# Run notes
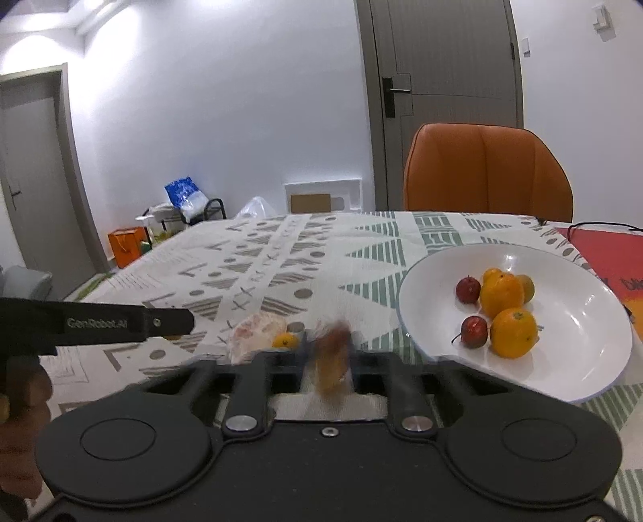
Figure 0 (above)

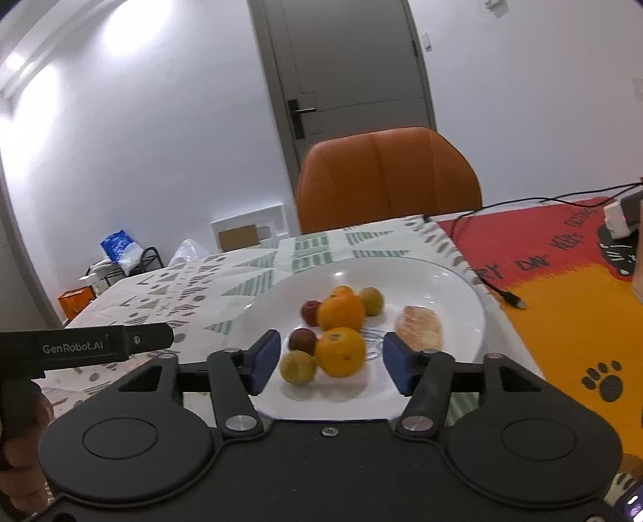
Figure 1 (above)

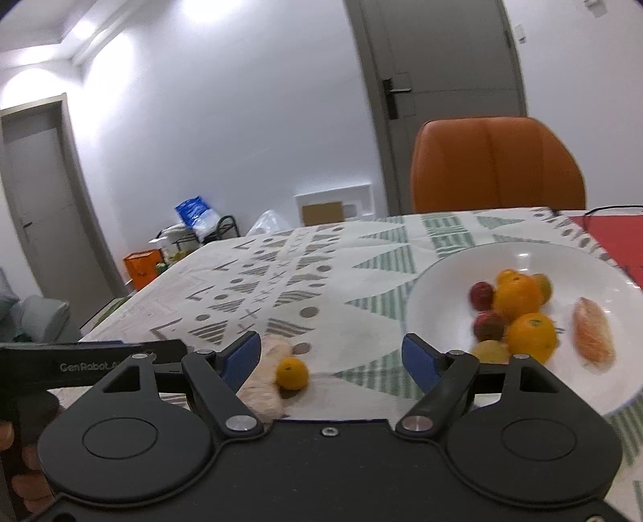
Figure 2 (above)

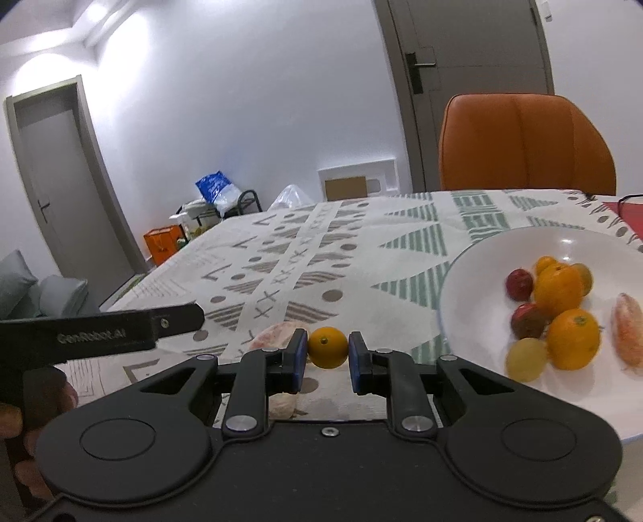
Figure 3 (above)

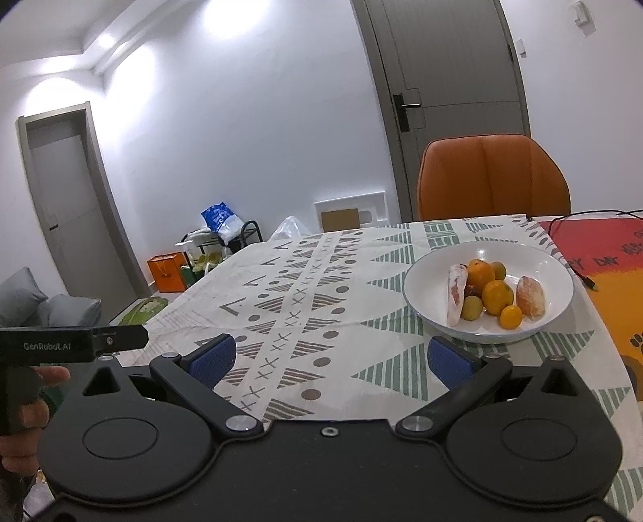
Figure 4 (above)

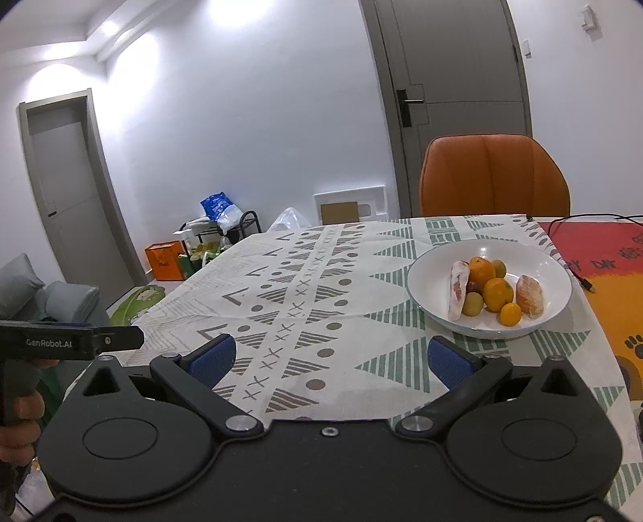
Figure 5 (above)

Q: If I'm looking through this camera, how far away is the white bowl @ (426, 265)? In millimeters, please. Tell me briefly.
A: Its depth is about 384 millimeters.
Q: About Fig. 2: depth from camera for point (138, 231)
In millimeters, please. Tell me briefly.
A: I'd say 2188 millimeters.
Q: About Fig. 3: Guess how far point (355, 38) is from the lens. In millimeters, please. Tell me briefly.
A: About 1250 millimeters from the camera.
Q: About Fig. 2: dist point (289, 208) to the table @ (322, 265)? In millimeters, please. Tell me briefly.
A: approx 1503 millimeters
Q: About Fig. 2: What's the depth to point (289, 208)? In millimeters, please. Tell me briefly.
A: Approximately 1823 millimeters.
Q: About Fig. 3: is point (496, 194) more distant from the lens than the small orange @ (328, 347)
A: yes
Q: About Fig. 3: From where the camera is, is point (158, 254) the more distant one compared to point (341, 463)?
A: yes
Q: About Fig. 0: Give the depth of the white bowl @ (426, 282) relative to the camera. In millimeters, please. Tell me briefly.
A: 256 millimeters from the camera.
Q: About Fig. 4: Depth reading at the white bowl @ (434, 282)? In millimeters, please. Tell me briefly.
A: The white bowl @ (434, 282) sits about 372 millimeters away.
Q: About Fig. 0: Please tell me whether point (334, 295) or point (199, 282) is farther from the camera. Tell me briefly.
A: That would be point (199, 282).
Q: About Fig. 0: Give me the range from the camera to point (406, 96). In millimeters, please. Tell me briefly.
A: 1396 millimeters from the camera.
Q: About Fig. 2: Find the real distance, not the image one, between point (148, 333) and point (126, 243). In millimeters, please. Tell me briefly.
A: 2588 millimeters
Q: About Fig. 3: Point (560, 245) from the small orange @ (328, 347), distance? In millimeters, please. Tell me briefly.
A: About 223 millimeters, straight-line.
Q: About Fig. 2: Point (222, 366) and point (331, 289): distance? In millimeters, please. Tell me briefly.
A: About 228 millimeters.
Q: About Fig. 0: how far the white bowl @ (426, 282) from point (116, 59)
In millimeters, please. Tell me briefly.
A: Somewhere around 2708 millimeters.
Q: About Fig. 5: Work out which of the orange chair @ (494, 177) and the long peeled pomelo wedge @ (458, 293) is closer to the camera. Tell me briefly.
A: That would be the long peeled pomelo wedge.
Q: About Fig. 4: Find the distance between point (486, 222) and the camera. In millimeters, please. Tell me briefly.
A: The depth is 548 millimeters.
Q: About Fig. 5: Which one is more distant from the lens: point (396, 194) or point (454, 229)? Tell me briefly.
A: Point (396, 194), by depth.
